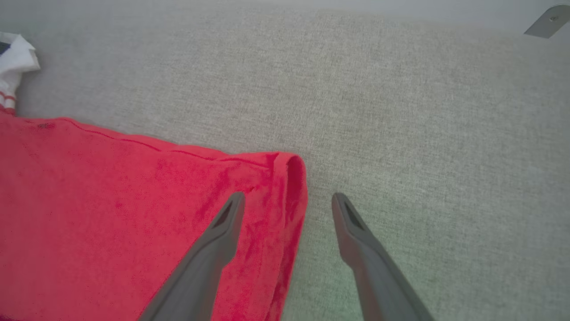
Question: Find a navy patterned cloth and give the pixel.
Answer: Navy patterned cloth not visible

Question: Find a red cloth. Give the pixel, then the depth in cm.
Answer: (111, 200), 14.6 centimetres

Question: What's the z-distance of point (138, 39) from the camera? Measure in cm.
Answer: 20.4

